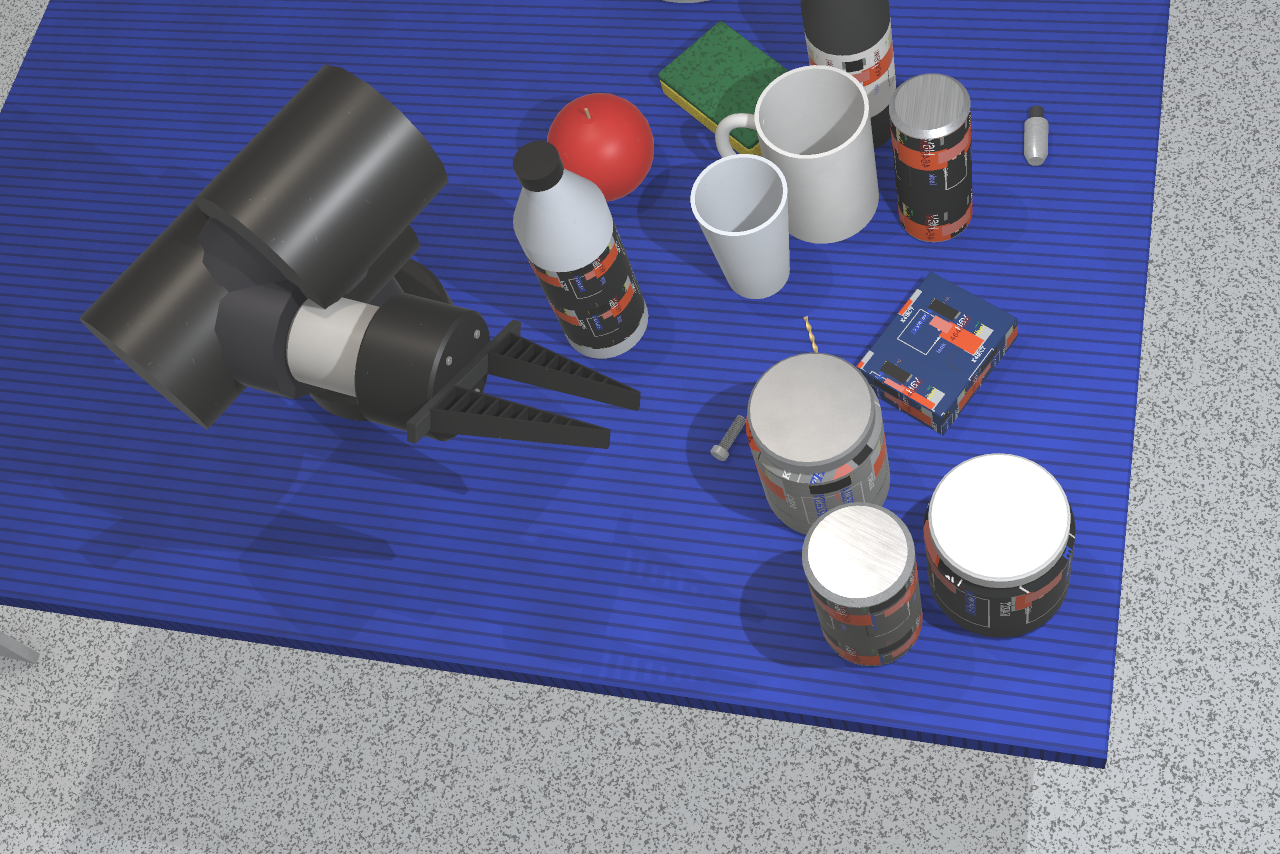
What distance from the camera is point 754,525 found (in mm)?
1073

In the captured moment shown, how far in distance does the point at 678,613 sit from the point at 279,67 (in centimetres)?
61.8

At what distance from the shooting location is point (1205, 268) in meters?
1.903

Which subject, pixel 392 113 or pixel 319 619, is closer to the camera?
pixel 392 113

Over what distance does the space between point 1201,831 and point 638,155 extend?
3.170 ft

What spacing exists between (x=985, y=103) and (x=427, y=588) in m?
0.549

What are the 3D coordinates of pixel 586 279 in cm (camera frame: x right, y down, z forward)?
(-3.6, -9.9, 105.8)

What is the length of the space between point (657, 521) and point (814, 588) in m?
0.193

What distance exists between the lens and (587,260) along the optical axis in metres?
1.041

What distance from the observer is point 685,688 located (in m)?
1.032

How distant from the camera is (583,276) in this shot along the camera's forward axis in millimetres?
1054

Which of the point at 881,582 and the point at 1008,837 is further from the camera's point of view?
the point at 1008,837

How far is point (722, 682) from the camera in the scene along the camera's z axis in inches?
40.50

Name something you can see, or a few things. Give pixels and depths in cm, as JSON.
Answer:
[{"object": "box", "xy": [938, 352], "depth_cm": 106.9}, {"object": "plug", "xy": [1036, 136], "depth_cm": 114.3}]

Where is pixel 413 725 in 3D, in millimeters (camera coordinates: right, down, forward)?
(-266, 351, 1849)

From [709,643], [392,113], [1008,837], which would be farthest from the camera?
[1008,837]

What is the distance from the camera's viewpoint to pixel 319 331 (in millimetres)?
885

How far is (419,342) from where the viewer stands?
2.811ft
